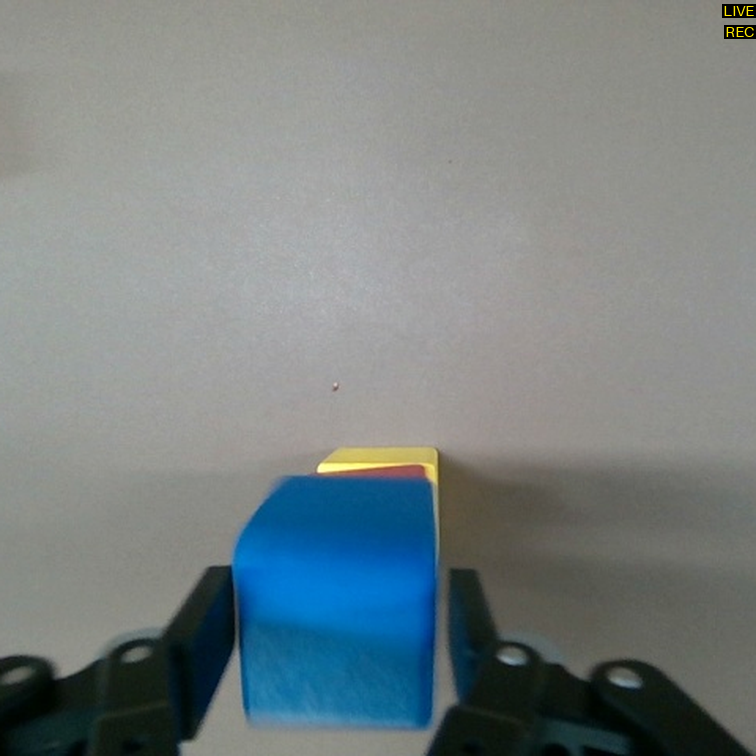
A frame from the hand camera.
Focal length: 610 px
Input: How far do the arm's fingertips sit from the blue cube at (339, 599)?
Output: 2.4 cm.
